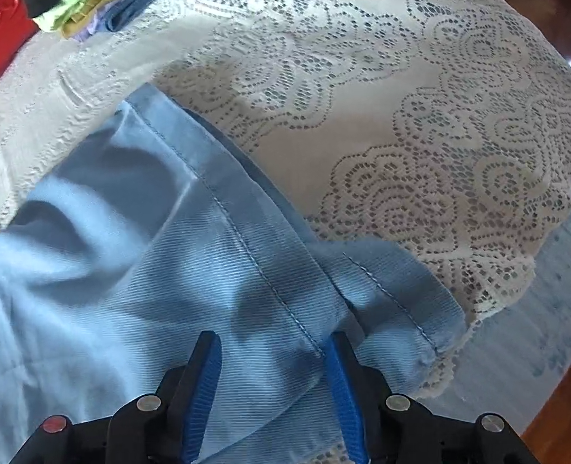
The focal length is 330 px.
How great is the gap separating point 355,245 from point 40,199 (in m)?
0.209

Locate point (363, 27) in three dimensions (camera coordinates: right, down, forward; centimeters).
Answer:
(5.4, -14.1, 18.8)

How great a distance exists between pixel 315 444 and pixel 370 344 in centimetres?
5.0

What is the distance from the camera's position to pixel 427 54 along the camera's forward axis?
17.2cm

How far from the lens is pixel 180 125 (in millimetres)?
170

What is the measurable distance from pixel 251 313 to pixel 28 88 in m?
0.405

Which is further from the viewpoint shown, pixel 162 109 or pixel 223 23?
pixel 223 23

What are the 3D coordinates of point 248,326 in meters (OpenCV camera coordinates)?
(-0.014, 0.037, 0.124)

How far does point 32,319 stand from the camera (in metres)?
0.160

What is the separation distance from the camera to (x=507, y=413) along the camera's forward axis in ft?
0.353

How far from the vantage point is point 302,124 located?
17.1cm

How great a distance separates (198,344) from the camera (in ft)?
0.337

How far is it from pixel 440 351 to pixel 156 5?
36.4cm

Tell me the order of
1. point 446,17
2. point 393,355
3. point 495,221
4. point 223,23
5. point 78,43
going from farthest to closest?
point 78,43 → point 223,23 → point 446,17 → point 495,221 → point 393,355

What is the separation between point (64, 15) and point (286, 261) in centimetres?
33.1

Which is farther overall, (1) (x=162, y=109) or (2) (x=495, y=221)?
(1) (x=162, y=109)

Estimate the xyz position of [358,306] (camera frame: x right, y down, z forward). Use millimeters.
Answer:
(28, 28, 119)

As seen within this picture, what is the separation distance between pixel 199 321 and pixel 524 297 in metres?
0.150

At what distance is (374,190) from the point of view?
0.151 meters

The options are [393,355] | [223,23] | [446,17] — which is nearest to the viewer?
[393,355]

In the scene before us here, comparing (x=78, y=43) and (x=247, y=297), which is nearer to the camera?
(x=247, y=297)

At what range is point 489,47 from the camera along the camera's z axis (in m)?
0.164

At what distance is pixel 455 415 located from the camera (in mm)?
114
